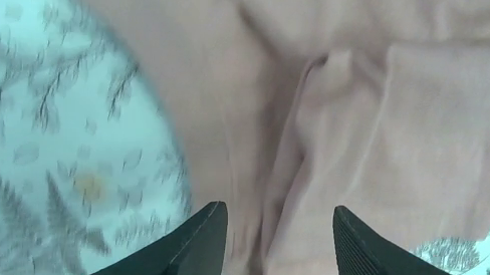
you're the gripper. is the pink cloth located at (370, 65) less than 6 centimeters from your fingertips? Return a boolean.

False

